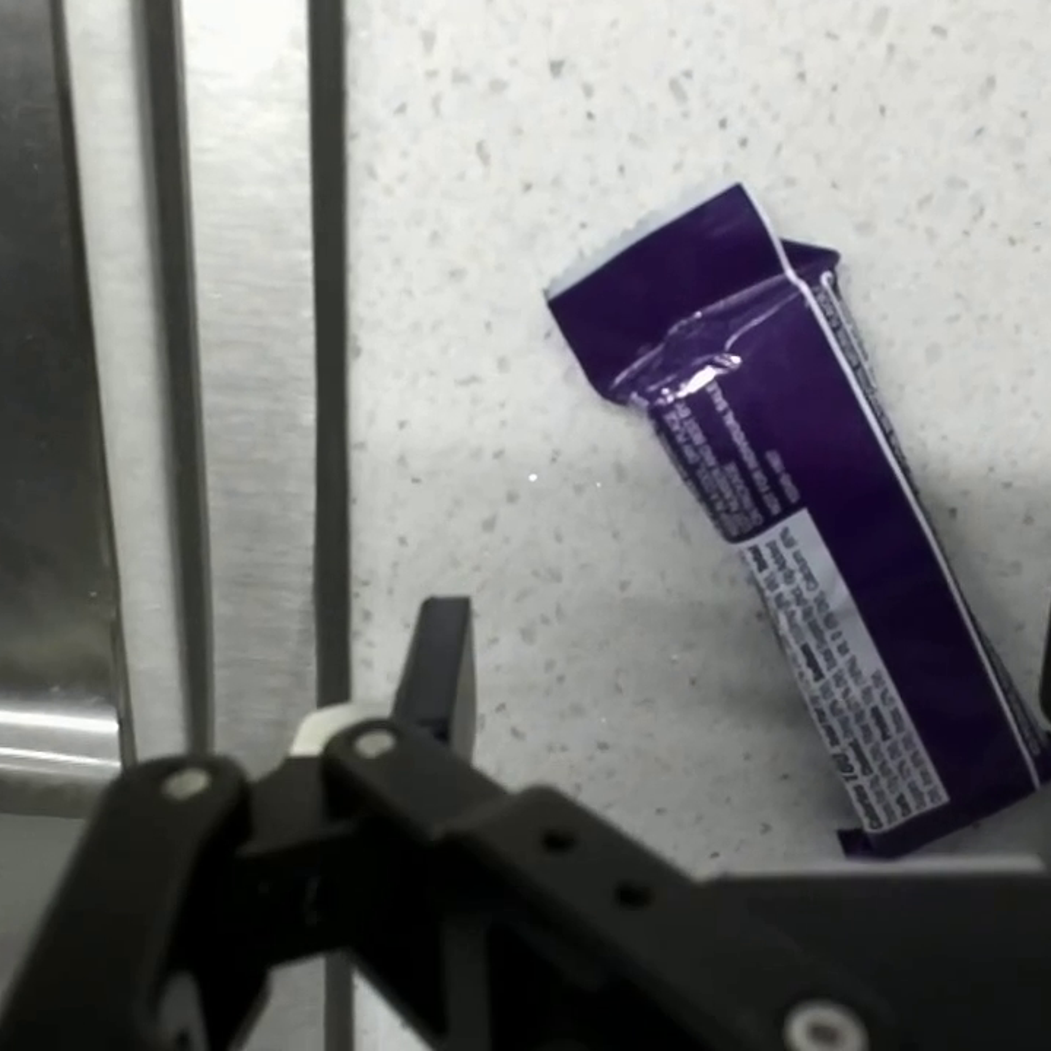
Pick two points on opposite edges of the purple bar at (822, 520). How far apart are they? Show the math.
True size ≈ 13.2 cm
Edges: (661, 226), (985, 817)
Apparent size = √((985 - 661)² + (817 - 226)²) = 674 px
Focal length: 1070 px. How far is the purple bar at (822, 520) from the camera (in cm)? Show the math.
Depth = focal length × true size / apparent size = 1070 × 13.2 / 674 = 21.0 cm
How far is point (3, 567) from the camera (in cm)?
36.2
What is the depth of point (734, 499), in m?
0.188
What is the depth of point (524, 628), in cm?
22.1
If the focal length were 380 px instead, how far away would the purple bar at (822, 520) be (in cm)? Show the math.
Depth = focal length × true size / apparent size = 380 × 13.2 / 674 = 7.4 cm
